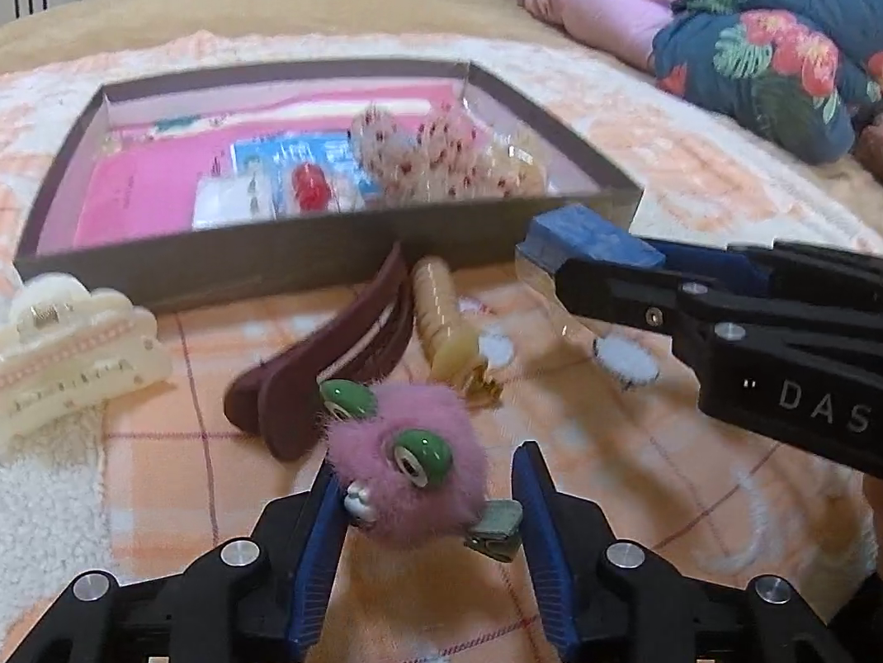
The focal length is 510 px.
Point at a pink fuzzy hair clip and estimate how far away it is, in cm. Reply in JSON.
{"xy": [405, 449], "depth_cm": 9.5}
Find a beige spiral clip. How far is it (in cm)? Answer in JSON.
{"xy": [451, 344], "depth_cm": 16.7}
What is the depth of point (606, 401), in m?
0.184
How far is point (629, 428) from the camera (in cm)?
17.4
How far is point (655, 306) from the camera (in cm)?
12.5
